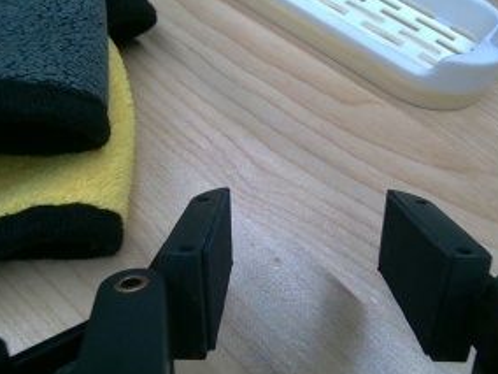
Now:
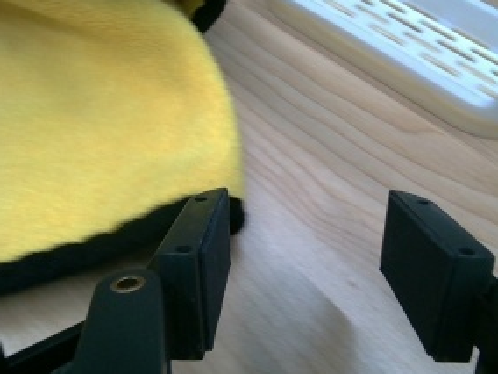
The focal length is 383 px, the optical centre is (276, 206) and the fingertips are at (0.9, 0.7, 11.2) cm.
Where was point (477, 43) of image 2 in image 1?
[423, 13]
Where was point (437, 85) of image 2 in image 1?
[380, 55]
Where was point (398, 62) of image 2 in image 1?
[340, 32]
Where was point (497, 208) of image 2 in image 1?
[435, 179]
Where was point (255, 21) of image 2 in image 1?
out of view
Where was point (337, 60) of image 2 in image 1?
[278, 31]
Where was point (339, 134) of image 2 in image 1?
[274, 106]
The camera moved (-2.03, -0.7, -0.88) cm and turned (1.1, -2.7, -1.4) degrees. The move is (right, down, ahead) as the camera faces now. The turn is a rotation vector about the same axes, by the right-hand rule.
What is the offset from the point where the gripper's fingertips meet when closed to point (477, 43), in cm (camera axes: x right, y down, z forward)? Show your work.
Same point in image 1: (423, 13)
Lens distortion: small
Corrected for the turn = (423, 13) rotated by (-1.1, 2.7, 1.4) degrees = (447, 22)
Shift in x = 447 − 477 = -30 px
Pixels from centre = 447 − 276 = 171 px
Depth = (focal length × move right − pixels from centre × move ahead) / shift = (383 × (-2.03) − 171 × (-0.88)) / (-30) = (-777.49 − (-150.48)) / (-30) = -627.01 / (-30) = 20.9 cm
Right of the camera ≈ 11.1 cm
Down from the camera ≈ -9.0 cm
Offset = (right, down, depth) − fingertips = (11.1, -9.0, 20.9) − (0.9, 0.7, 11.2) = (10.2, -9.7, 9.7) cm
Would closing now pinch that exact spot? no
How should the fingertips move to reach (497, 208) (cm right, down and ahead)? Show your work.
Same point in image 1: (435, 179)
Lens distortion: small
Corrected for the turn = (435, 179) rotated by (-1.1, 2.7, 1.4) degrees = (457, 190)
Shift in x = 457 − 497 = -40 px
Pixels from centre = 457 − 276 = 181 px
Depth = (focal length × move right − pixels from centre × move ahead) / shift = (383 × (-2.03) − 181 × (-0.88)) / (-40) = (-777.49 − (-159.28)) / (-40) = -618.21 / (-40) = 15.5 cm
Right of the camera = (x − centre x) × depth / focal length = (497 − 276) × 15.5 / 383 = 8.9 cm
Down from the camera = (y − centre y) × depth / focal length = (208 − 206) × 15.5 / 383 = 0.1 cm
Offset = (right, down, depth) − fingertips = (8.9, 0.1, 15.5) − (0.9, 0.7, 11.2) = (8.0, -0.6, 4.3) cm
Would closing now pinch that exact spot? no
